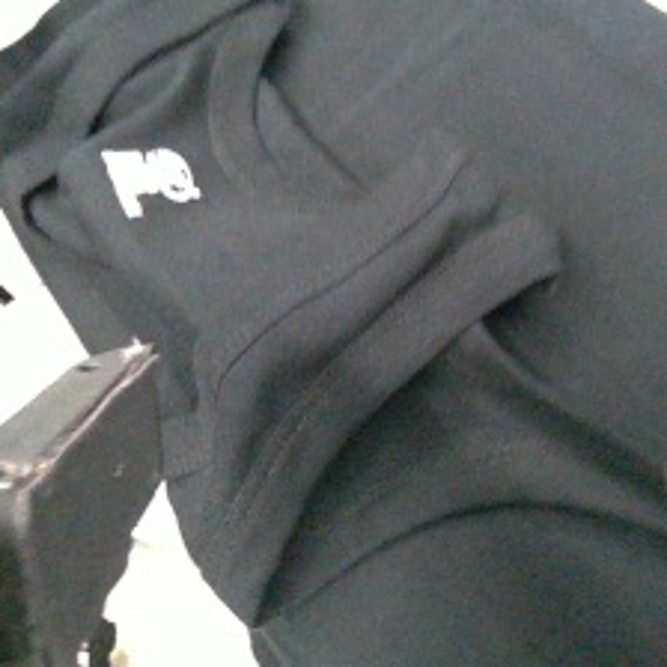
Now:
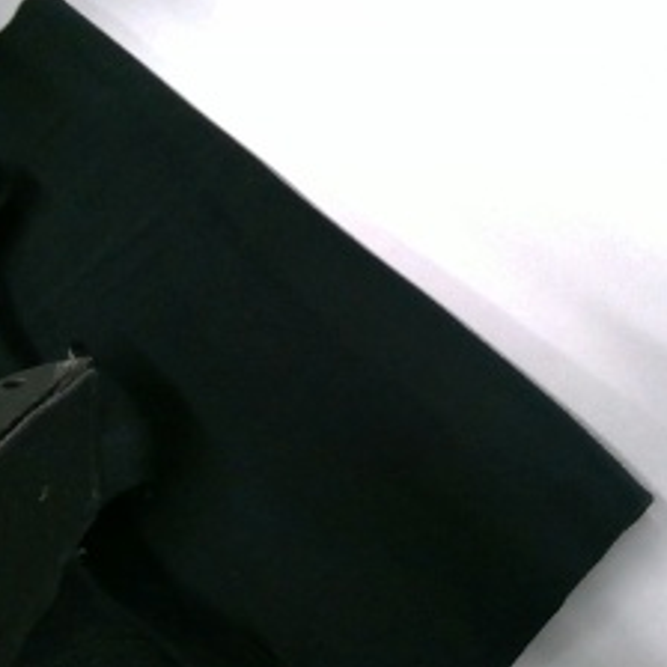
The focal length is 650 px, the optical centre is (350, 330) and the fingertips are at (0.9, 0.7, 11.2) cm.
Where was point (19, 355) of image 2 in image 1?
[338, 170]
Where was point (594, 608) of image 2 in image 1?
out of view
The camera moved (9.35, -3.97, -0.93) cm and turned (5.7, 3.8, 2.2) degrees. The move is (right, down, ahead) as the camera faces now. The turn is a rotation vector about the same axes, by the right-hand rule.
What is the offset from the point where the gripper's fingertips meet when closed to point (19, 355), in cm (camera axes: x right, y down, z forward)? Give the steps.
Match in image 1: (338, 170)
Lens distortion: small
Without the rotation = (338, 170) rotated by (-5.7, -3.8, -2.2) degrees = (291, 238)
Disparity in x = 291 − 19 = 272 px
Pixels from centre = 291 − 350 = -59 px
Depth = (focal length × move right − pixels from centre × move ahead) ÷ disparity = (650 × 9.35 − (-59) × (-0.93)) ÷ 272 = (6077.5 − 54.87) ÷ 272 = 6022.63 ÷ 272 = 22.1 cm
Right of the camera = (x − centre x) × depth ÷ focal length = (19 − 350) × 22.1 ÷ 650 = -11.3 cm
Down from the camera = (y − centre y) × depth ÷ focal length = (355 − 330) × 22.1 ÷ 650 = 0.8 cm
From the fingertips = (right, down, depth) − fingertips = (-11.3, 0.8, 22.1) − (0.9, 0.7, 11.2) = (-12.2, 0.1, 10.9) cm
Between the fingers? no
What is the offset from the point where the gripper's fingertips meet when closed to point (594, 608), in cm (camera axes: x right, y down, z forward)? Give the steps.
Match in image 1: out of view, so can't triangulate
Depth ≈ 15.8 cm
Right of the camera = (x − centre x) × depth ÷ focal length = (594 − 350) × 15.8 ÷ 650 = 5.9 cm
Down from the camera = (y − centre y) × depth ÷ focal length = (608 − 330) × 15.8 ÷ 650 = 6.8 cm
From the fingertips = (right, down, depth) − fingertips = (5.9, 6.8, 15.8) − (0.9, 0.7, 11.2) = (5.0, 6.1, 4.6) cm
Between the fingers? no
